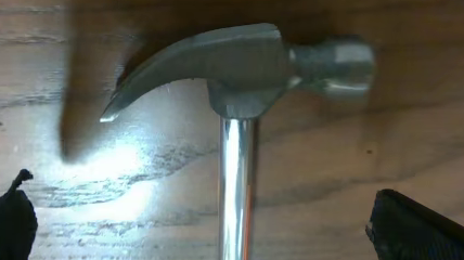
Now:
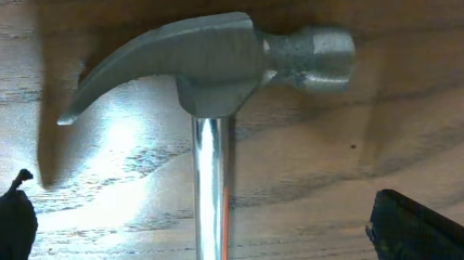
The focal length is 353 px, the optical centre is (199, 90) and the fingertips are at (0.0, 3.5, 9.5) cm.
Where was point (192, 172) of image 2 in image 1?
[218, 171]
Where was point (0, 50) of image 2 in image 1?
[47, 53]
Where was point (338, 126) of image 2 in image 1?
[355, 131]
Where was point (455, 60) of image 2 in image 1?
out of view
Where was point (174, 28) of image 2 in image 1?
[207, 37]
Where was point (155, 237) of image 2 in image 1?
[178, 233]
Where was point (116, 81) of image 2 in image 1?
[154, 83]
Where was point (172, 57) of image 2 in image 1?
[206, 63]
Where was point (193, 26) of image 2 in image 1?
[226, 35]
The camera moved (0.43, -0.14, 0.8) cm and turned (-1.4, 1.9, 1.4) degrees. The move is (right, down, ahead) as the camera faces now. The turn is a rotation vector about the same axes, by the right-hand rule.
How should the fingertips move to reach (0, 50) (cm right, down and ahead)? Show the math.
In image 1: (47, 53)
Lens distortion: small
With the camera's turn undone = (47, 53) rotated by (1.4, -1.9, -1.4) degrees = (31, 48)
Shift in x = 31 - 0 = 31 px
Pixels from centre = 31 - 199 = -168 px
Depth = (focal length · move right - pixels from centre · move ahead) / shift = (353 · 0.43 - (-168) · 0.8) / 31 = (151.79 - (-134.4)) / 31 = 286.19 / 31 = 9.2 cm
Right of the camera = (x - centre x) · depth / focal length = (0 - 199) · 9.2 / 353 = -5.2 cm
Down from the camera = (y - centre y) · depth / focal length = (50 - 90) · 9.2 / 353 = -1.0 cm
From the fingertips = (right, down, depth) - fingertips = (-5.2, -1.0, 9.2) - (0.0, 3.5, 9.5) = (-5.2, -4.5, -0.3) cm
Between the fingers? no
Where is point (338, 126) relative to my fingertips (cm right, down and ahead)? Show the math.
In image 1: (355, 131)
Lens distortion: small
With the camera's turn undone = (355, 131) rotated by (1.4, -1.9, -1.4) degrees = (342, 118)
Shift in y = 118 - 126 = -8 px, too small to triangulate
Depth by eye ≈ 10.0 cm
Right of the camera = (x - centre x) · depth / focal length = (338 - 199) · 10.0 / 353 = 3.9 cm
Down from the camera = (y - centre y) · depth / focal length = (126 - 90) · 10.0 / 353 = 1.0 cm
From the fingertips = (right, down, depth) - fingertips = (3.9, 1.0, 10.0) - (0.0, 3.5, 9.5) = (3.9, -2.5, 0.5) cm
Between the fingers? no
